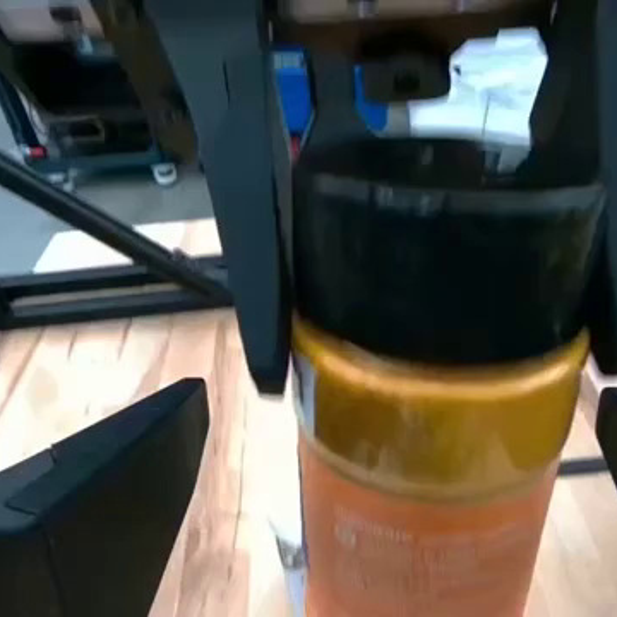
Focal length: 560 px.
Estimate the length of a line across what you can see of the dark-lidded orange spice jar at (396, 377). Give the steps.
Real size ≈ 3.8 cm
Opposite edges: (297, 377), (578, 377)
Apparent size = 578 − 297 = 281 px
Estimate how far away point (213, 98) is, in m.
0.085
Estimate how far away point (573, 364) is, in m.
0.074
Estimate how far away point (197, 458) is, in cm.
10.3
